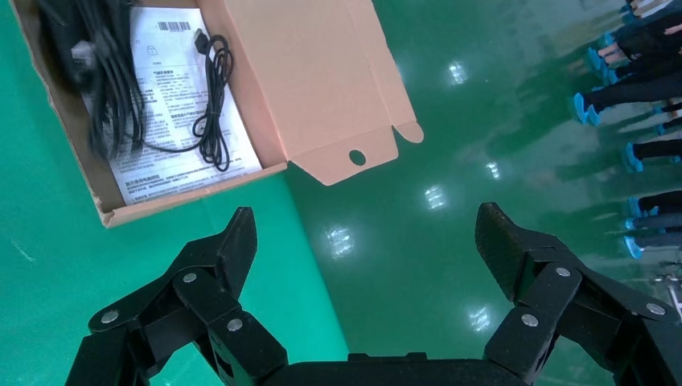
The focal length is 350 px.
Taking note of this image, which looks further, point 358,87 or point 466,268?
point 466,268

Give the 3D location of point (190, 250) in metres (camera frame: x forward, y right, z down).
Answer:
(0.114, -0.050, 0.018)

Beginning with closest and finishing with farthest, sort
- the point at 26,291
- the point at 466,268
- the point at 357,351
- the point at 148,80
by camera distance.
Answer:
1. the point at 26,291
2. the point at 148,80
3. the point at 357,351
4. the point at 466,268

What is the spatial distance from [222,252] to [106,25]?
328 millimetres

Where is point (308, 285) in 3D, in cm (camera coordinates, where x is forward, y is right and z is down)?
(42.5, -4.2, 10.7)

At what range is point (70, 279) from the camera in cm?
28.7

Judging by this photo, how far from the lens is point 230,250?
0.118m

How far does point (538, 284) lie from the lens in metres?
0.093

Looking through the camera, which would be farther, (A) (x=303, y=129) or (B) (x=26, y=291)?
(A) (x=303, y=129)

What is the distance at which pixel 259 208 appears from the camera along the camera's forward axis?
40.7 cm

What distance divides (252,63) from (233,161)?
10.8 centimetres

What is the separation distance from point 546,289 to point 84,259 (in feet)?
1.123

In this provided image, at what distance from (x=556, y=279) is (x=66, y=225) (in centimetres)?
35.3

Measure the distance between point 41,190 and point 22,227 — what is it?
0.032 m

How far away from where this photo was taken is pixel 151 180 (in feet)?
1.100

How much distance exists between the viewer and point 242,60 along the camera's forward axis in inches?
15.04

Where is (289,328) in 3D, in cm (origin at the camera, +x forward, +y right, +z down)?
(39.8, -6.1, 15.0)

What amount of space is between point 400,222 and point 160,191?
353mm

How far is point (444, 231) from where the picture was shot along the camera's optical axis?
0.629m

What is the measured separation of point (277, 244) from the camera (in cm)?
41.1

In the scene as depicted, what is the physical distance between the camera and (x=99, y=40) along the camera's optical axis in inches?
12.45

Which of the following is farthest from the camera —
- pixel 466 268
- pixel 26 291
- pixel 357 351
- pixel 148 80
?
pixel 466 268

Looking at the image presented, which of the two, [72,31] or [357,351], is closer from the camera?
[72,31]
